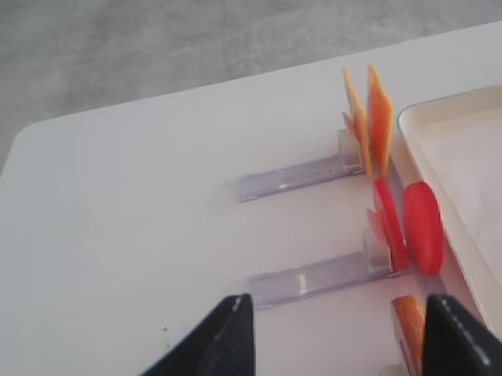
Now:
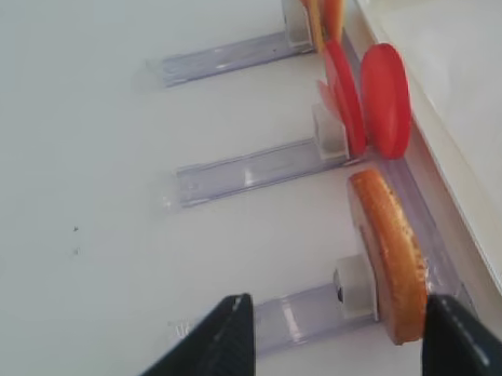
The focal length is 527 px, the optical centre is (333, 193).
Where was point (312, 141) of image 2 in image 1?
[361, 254]
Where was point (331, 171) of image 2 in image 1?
[377, 282]
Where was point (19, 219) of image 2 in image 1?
[122, 317]
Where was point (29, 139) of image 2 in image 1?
[130, 247]
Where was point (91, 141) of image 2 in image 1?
[179, 249]
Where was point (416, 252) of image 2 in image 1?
hidden
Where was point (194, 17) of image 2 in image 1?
[264, 141]
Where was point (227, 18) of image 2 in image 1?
[291, 142]
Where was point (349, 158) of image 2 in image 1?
[392, 271]
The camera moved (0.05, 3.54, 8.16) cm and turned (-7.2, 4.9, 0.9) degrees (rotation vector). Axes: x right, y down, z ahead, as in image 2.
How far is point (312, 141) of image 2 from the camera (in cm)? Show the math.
Same point in image 1: (361, 254)
Lens distortion: small
Without the rotation = (361, 254) rotated by (7.2, -4.9, -0.9) degrees = (316, 187)
Parallax in y = 187 − 141 = 46 px
Pixels from centre = 187 − 193 = -6 px
Depth = (focal length × move down − pixels from centre × move ahead) / parallax = (527 × 3.54 − (-6) × 8.16) / 46 = (1865.58 − (-48.96)) / 46 = 1914.54 / 46 = 41.6 cm
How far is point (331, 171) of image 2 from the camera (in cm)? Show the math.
Same point in image 1: (377, 282)
Lens distortion: small
Without the rotation = (377, 282) rotated by (7.2, -4.9, -0.9) degrees = (332, 214)
Parallax in y = 214 − 171 = 43 px
Pixels from centre = 214 − 193 = 21 px
Depth = (focal length × move down − pixels from centre × move ahead) / parallax = (527 × 3.54 − 21 × 8.16) / 43 = (1865.58 − 171.36) / 43 = 1694.22 / 43 = 39.4 cm
